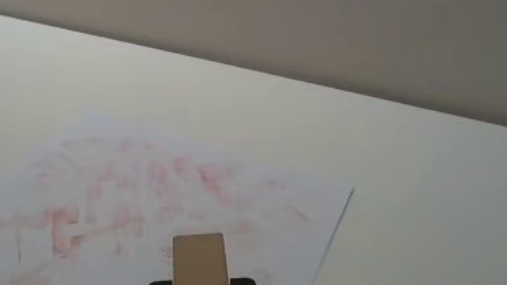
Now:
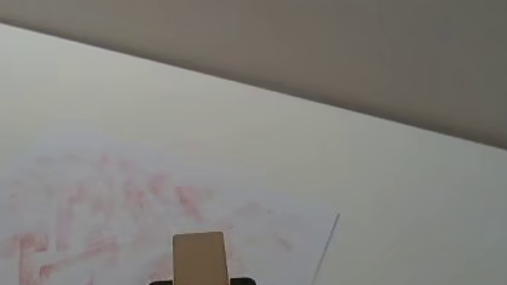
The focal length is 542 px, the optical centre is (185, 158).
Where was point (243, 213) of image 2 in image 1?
[260, 189]
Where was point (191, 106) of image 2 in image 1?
[211, 93]
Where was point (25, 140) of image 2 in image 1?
[55, 126]
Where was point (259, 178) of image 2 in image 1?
[276, 158]
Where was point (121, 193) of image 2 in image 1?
[145, 172]
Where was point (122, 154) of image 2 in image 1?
[146, 137]
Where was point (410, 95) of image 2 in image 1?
[423, 79]
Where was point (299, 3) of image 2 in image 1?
out of view
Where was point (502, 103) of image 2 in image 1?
out of view
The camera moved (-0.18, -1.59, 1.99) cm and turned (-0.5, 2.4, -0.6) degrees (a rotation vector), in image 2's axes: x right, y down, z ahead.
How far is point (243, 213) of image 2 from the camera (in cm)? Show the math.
In image 1: (260, 189)
Lens distortion: small
Corrected for the turn = (260, 189) rotated by (0.5, -2.4, 0.6) degrees = (237, 185)
Shift in y = 185 - 213 = -28 px
Pixels from centre = 185 - 158 = 27 px
Depth = (focal length * move down - pixels from centre * move ahead) / shift = (542 * (-1.59) - 27 * 1.99) / (-28) = (-861.78 - 53.73) / (-28) = -915.51 / (-28) = 32.7 cm
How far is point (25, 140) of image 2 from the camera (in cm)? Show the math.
In image 1: (55, 126)
Lens distortion: small
Corrected for the turn = (55, 126) rotated by (0.5, -2.4, 0.6) degrees = (31, 119)
Shift in y = 119 - 140 = -21 px
Pixels from centre = 119 - 158 = -39 px
Depth = (focal length * move down - pixels from centre * move ahead) / shift = (542 * (-1.59) - (-39) * 1.99) / (-21) = (-861.78 - (-77.61)) / (-21) = -784.17 / (-21) = 37.3 cm
